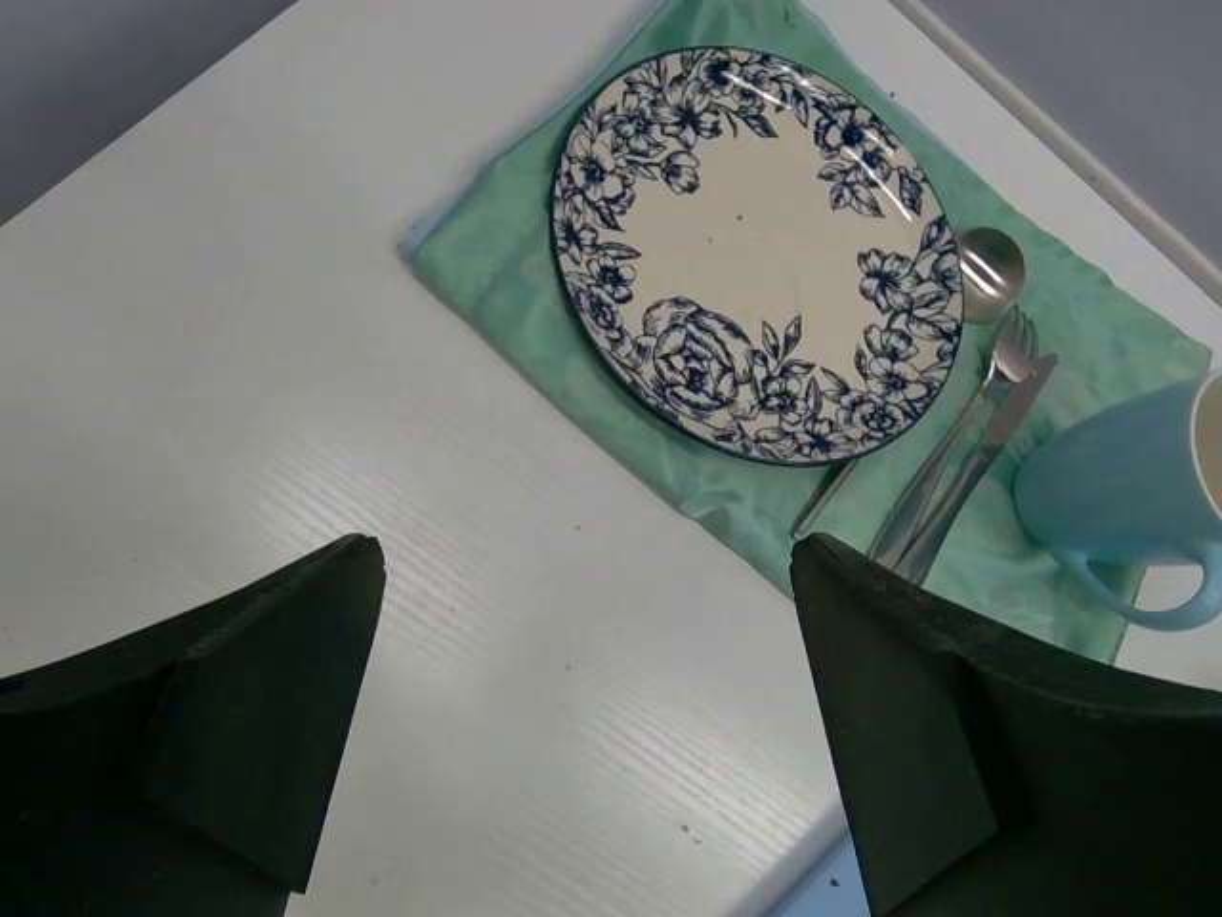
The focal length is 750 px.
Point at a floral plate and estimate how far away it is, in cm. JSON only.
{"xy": [757, 256], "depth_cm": 36.3}
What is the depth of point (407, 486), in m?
0.298
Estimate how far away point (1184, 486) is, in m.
0.298
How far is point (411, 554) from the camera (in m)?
0.293
